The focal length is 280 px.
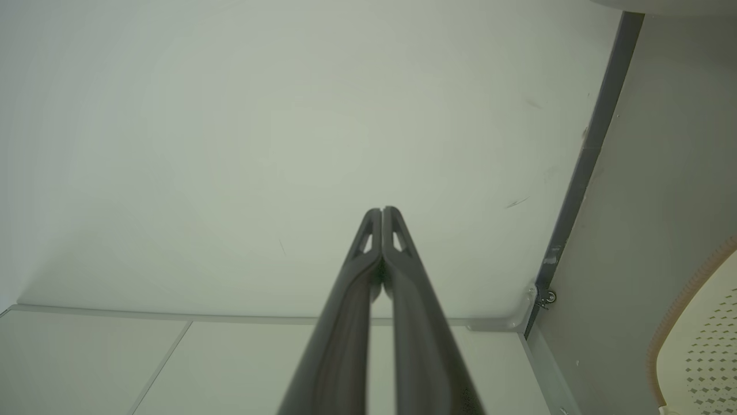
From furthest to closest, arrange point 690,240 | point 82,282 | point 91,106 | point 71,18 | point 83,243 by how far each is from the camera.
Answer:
1. point 82,282
2. point 83,243
3. point 91,106
4. point 71,18
5. point 690,240

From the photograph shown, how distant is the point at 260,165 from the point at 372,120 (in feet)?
1.058

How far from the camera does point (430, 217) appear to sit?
33.56 inches

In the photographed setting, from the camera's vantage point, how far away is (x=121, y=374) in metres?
0.893

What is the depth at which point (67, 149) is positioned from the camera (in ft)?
2.432

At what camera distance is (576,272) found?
2.718 feet

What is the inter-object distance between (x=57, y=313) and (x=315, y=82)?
1.388 meters

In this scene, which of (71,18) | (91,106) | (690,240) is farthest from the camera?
(91,106)

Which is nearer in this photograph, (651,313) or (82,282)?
(651,313)

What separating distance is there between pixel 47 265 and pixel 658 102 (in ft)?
6.136

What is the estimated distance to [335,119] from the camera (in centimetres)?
69.6

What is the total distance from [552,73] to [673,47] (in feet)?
0.676

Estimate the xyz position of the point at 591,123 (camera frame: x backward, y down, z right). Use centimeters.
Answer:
(-67.8, -26.1, 53.7)

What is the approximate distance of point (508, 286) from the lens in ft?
3.270

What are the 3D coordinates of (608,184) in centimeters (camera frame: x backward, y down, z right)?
(-69.0, -11.6, 58.9)

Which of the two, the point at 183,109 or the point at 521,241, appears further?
the point at 521,241

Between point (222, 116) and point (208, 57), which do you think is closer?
point (208, 57)

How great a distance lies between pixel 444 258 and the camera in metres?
0.942

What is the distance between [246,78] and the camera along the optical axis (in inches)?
25.22

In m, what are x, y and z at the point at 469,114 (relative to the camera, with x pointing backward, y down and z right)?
(-0.678, -0.278, 0.238)

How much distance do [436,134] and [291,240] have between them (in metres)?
0.530

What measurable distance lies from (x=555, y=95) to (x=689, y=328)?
1.712 ft

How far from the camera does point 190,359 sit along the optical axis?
94.9 cm
